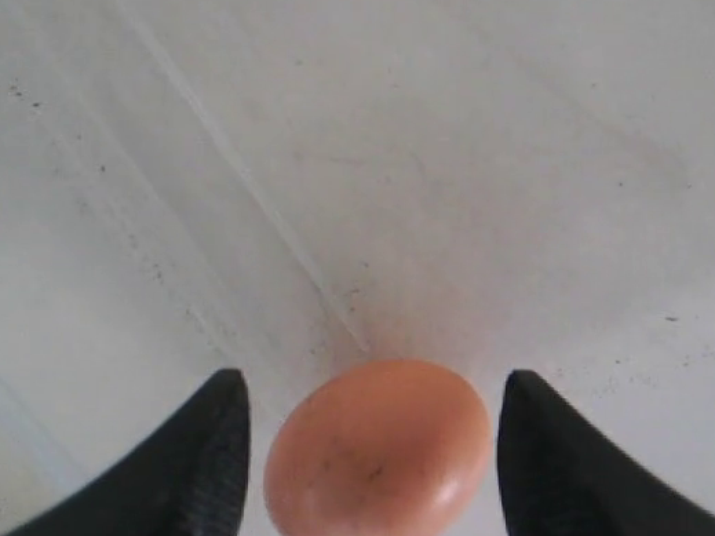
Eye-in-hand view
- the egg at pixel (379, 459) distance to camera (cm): 14
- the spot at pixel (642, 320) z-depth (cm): 16
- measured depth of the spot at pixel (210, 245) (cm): 17
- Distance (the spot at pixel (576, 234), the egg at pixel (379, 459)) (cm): 7
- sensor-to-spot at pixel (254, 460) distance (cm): 20
